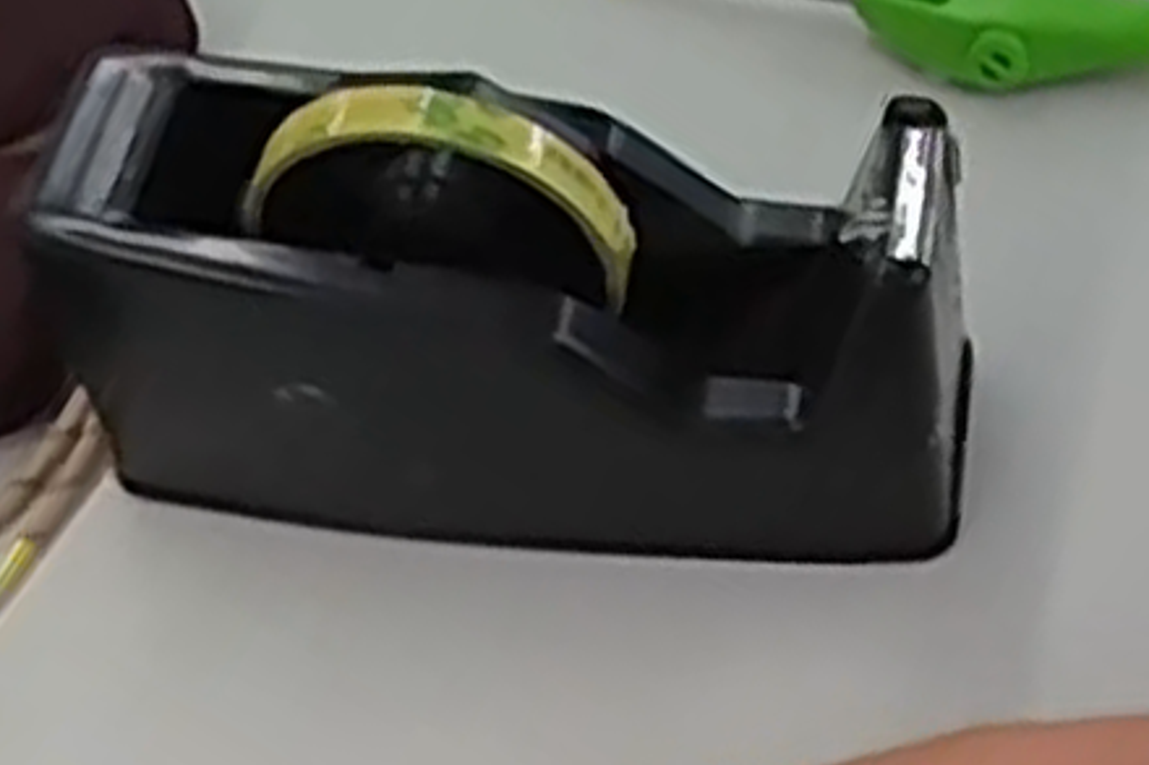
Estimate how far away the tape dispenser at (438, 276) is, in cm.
42.9
